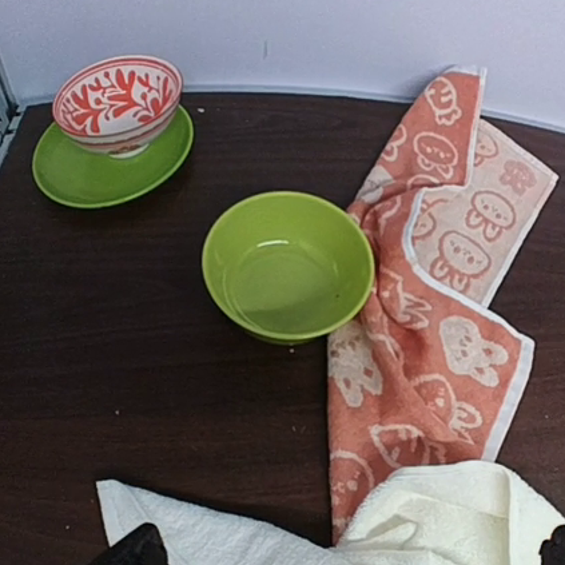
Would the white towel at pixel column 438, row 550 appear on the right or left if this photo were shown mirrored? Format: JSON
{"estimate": "left"}

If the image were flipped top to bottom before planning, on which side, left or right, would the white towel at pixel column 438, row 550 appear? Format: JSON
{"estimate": "right"}

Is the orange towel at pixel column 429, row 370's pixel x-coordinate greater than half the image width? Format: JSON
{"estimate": "yes"}

